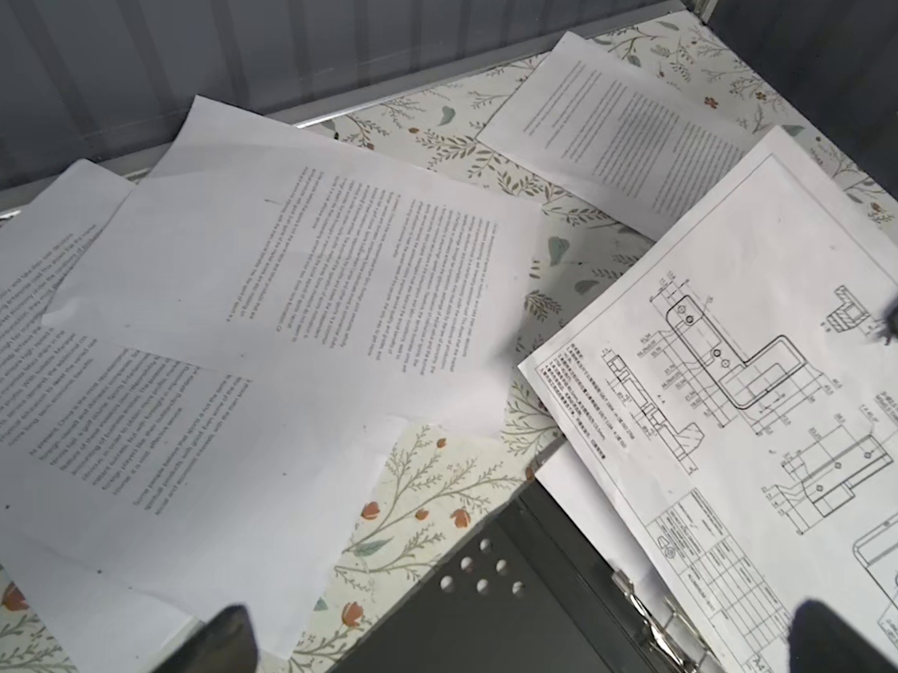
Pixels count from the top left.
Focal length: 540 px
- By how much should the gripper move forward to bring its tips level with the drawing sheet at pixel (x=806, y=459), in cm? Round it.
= 17
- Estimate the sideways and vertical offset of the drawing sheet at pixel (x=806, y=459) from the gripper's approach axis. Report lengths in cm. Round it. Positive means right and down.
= [+16, +11]
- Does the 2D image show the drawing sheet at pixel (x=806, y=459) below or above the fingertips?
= above
